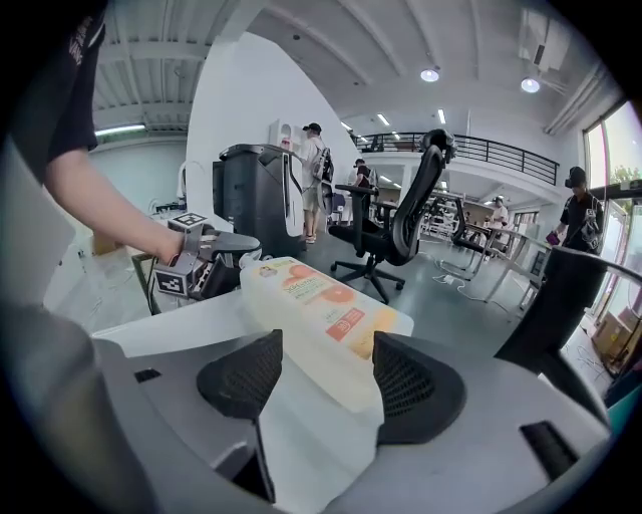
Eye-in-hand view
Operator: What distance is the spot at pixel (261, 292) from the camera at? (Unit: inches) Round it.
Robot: 7 inches
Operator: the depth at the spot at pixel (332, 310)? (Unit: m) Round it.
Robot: 0.15 meters
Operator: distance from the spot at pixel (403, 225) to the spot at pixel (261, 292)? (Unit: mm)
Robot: 838 millimeters
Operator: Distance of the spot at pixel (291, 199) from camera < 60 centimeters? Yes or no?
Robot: no
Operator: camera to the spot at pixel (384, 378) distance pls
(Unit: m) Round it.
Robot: 0.07 meters
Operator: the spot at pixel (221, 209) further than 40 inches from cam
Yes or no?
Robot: yes
